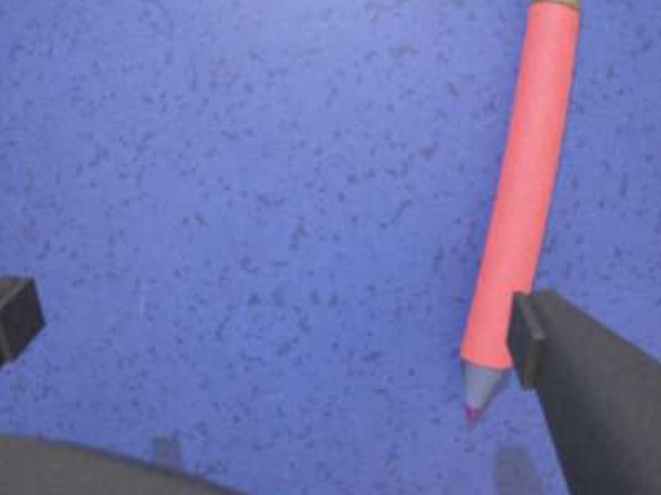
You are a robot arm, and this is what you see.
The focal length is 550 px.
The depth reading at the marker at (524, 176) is 14.3cm.
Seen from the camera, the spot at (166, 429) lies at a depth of 17.3cm.
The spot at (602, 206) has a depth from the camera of 15.6cm.
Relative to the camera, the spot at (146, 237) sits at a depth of 16.7cm.
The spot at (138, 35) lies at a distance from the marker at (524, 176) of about 12.6cm.
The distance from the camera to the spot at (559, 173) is 15.6cm.
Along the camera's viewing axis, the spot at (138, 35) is 16.1cm out.
